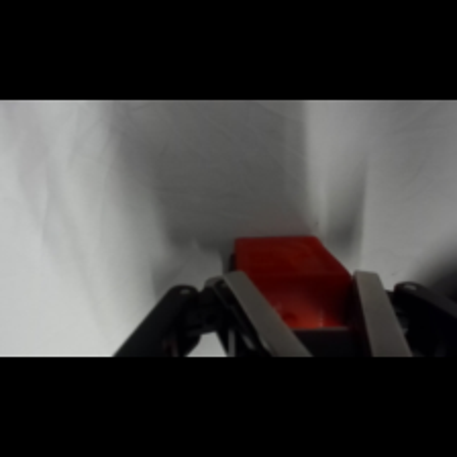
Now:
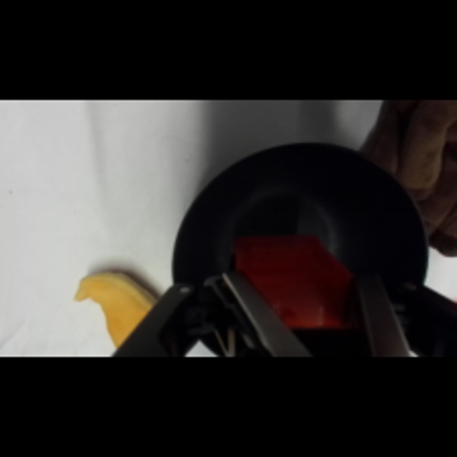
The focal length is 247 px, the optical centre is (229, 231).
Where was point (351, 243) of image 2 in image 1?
out of view
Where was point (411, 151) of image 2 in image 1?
out of view
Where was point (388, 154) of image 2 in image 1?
out of view
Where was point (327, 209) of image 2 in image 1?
out of view
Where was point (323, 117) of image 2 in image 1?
out of view
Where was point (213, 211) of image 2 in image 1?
out of view
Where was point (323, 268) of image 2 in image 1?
on the gripper
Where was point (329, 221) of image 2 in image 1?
out of view
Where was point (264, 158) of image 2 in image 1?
out of view
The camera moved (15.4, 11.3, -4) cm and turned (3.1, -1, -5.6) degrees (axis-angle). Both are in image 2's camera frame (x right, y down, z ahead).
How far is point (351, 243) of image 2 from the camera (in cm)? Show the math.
Match in image 1: out of view, so can't triangulate
Depth by eye ≈ 21.3 cm
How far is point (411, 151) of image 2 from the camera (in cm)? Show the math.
Match in image 1: out of view, so can't triangulate
Depth by eye ≈ 18.1 cm
